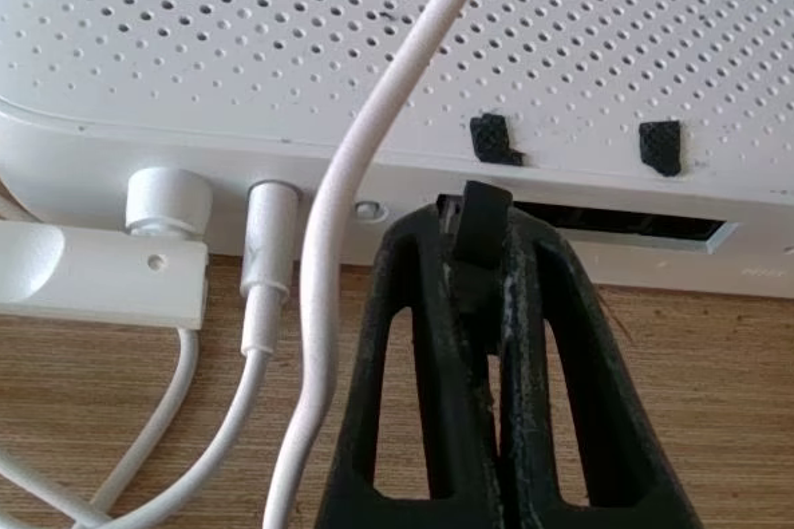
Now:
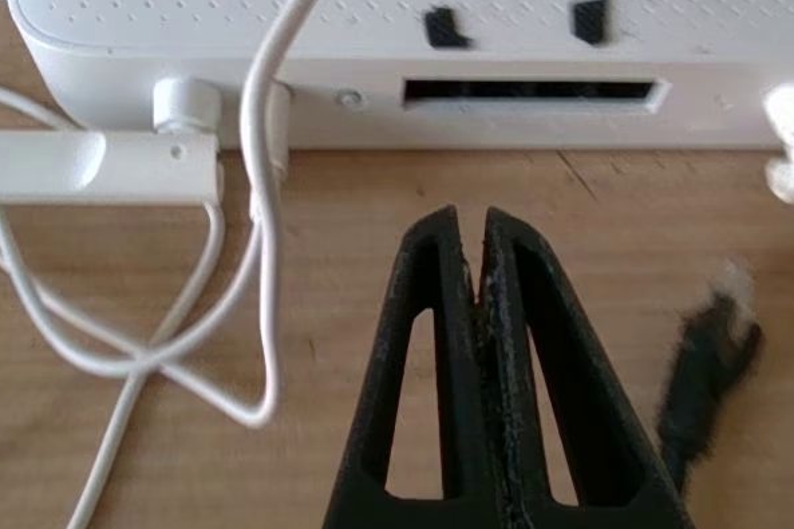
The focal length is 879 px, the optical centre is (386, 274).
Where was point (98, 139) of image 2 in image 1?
[54, 236]
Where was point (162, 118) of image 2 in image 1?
[138, 216]
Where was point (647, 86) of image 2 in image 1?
[713, 224]
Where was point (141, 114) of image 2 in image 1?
[110, 208]
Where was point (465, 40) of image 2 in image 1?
[517, 155]
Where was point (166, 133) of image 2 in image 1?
[141, 235]
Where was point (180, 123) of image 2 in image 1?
[160, 225]
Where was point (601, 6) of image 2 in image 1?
[673, 129]
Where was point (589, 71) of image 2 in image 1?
[653, 202]
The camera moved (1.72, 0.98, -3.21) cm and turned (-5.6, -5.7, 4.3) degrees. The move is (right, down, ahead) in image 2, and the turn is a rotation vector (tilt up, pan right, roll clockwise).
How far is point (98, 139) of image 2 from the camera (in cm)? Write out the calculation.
In image 1: (54, 236)
Lens distortion: small
Corrected for the turn = (54, 236) rotated by (5.6, 5.7, -4.3) degrees = (143, 173)
Shift in x = 143 - 98 = 45 px
Pixels from centre = 143 - 386 = -243 px
Depth = (focal length * move right - pixels from centre * move ahead) / shift = (879 * 1.72 - (-243) * (-3.21)) / 45 = (1511.88 - 780.03) / 45 = 731.85 / 45 = 16.3 cm
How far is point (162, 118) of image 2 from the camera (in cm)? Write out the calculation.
In image 1: (138, 216)
Lens distortion: small
Corrected for the turn = (138, 216) rotated by (5.6, 5.7, -4.3) degrees = (221, 147)
Shift in x = 221 - 162 = 59 px
Pixels from centre = 221 - 386 = -165 px
Depth = (focal length * move right - pixels from centre * move ahead) / shift = (879 * 1.72 - (-165) * (-3.21)) / 59 = (1511.88 - 529.65) / 59 = 982.23 / 59 = 16.6 cm
